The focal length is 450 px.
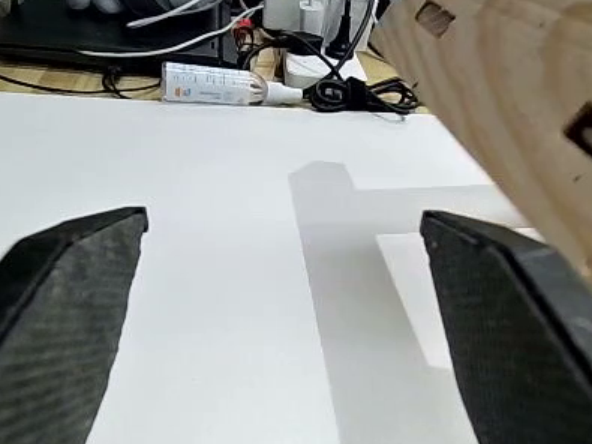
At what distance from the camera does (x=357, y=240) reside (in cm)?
32.7

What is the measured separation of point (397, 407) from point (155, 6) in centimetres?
52.7

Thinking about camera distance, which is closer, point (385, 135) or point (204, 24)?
point (385, 135)

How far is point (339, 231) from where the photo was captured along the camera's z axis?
13.06 inches

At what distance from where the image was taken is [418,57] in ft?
0.847

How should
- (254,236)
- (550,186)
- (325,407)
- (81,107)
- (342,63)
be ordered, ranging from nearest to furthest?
(550,186) < (325,407) < (254,236) < (81,107) < (342,63)

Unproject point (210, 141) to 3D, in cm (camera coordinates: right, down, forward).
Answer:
(-7.8, -7.3, 40.8)

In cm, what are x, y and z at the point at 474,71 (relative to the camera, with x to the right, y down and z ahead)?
(8.2, -7.0, 21.1)

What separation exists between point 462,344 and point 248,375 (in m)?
0.168

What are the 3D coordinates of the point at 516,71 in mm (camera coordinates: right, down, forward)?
(90, -62, 186)

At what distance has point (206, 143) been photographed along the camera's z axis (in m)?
0.405

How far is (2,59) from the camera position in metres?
0.498

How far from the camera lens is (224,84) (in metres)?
0.454

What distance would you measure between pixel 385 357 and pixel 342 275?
0.063 meters

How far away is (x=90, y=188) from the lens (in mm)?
332

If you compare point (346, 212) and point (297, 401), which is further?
point (346, 212)

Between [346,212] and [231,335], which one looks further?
[346,212]

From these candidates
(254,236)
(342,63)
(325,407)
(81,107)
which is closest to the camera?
(325,407)

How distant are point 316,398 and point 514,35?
0.619ft

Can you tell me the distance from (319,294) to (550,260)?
0.714 feet

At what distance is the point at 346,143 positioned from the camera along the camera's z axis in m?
0.441

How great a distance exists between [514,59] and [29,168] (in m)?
0.332

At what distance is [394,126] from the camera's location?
18.85 inches
